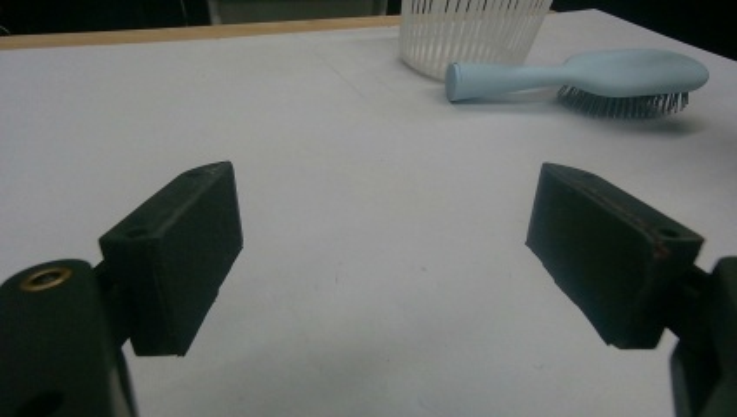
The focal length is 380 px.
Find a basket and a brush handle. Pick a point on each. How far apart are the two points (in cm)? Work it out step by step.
Basket: pixel (454, 30), depth ~ 31.2 cm
Brush handle: pixel (475, 80), depth ~ 30.2 cm
Gap across the image ~ 4.8 cm
Depth gap = 31.2 - 30.2 = 1.0 cm
Total distance = sqrt(gap across the image**2 + depth gap**2) = sqrt(4.8**2 + 1.0**2) = 4.9 cm
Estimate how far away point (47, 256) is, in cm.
16.1
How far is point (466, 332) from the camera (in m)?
0.158
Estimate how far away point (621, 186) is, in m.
0.250
